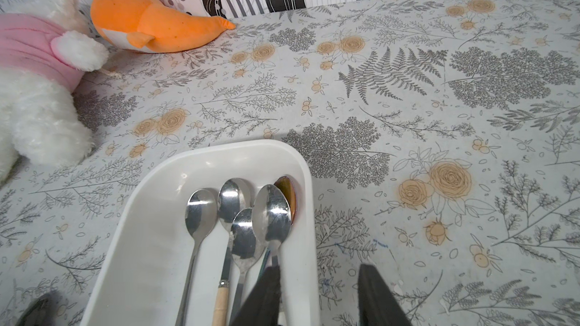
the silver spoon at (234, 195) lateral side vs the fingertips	Left.
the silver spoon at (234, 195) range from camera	10 inches.
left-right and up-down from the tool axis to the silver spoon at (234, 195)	Left: 3 inches / down: 3 inches.
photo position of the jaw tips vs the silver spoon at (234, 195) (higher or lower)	Lower.
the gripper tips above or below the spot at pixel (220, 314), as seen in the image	Above.
